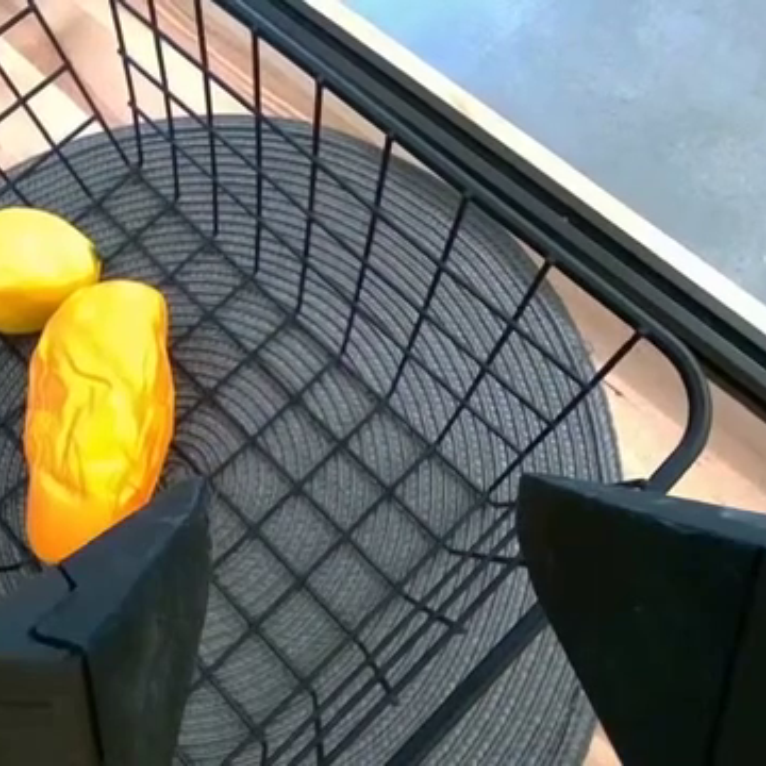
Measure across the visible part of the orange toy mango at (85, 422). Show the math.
True size ≈ 5.5 cm
Opposite edges: (26, 422), (173, 422)
Size in pixels = 173 - 26 = 147 px
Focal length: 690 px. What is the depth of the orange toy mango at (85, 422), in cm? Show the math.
Distance = focal length × true size / size in pixels = 690 × 5.5 / 147 = 25.8 cm
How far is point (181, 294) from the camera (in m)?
0.323
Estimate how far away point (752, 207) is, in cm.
124.7
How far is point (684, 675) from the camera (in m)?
0.066
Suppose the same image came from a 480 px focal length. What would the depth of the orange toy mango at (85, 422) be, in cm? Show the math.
Distance = focal length × true size / size in pixels = 480 × 5.5 / 147 = 18.0 cm
